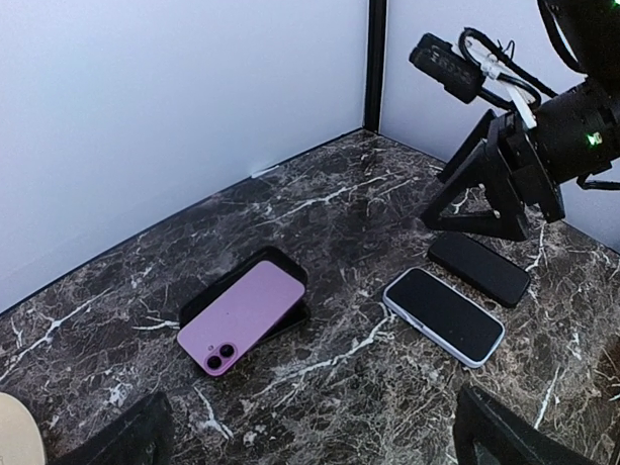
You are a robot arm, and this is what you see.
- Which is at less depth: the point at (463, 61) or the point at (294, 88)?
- The point at (463, 61).
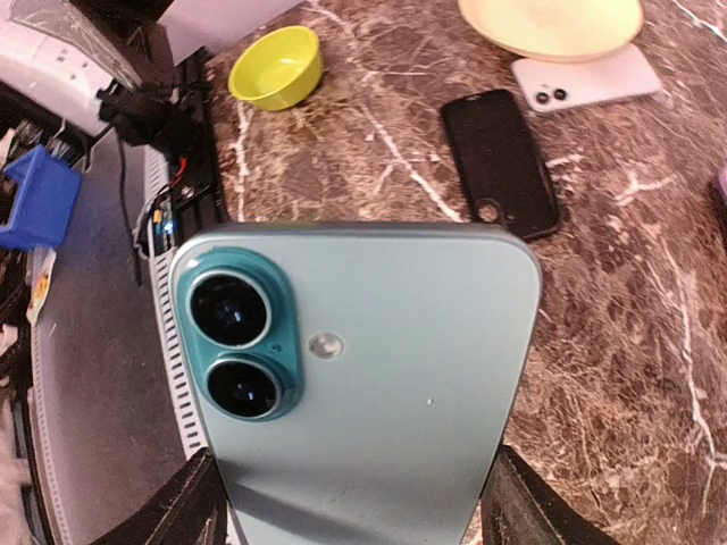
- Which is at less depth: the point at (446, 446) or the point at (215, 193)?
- The point at (446, 446).
